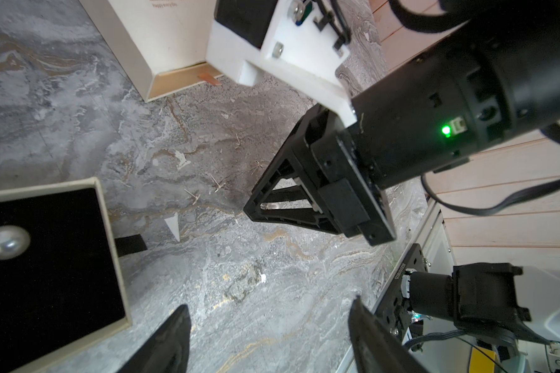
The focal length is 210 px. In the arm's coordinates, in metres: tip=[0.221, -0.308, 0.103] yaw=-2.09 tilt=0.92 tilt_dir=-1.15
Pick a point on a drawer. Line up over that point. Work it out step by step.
Drawer: pixel (55, 292)
Going straight down, the gripper lands at: (200, 283)
Error right in the image ≈ -0.079 m
Error up in the image ≈ 0.007 m, ignoring height (the point only appears below the landing spot because of the viewpoint)
Image right, in the arm's axes = (cos(yaw), sin(yaw)) = (cos(-2.09), sin(-2.09)) = (-0.496, -0.868)
Image up, in the arm's axes = (-sin(yaw), cos(yaw)) = (0.868, -0.496)
Move = error right · image right + error up · image up = -0.079 · (-0.496, -0.868) + 0.007 · (0.868, -0.496) = (0.045, 0.065) m
New position = tip + move = (0.221, -0.308) + (0.045, 0.065) = (0.266, -0.243) m
Length of the move = √(0.045² + 0.065²) = 0.079 m
Lined up before moving (within 0.02 m)? 0.079 ≥ 0.02, so no
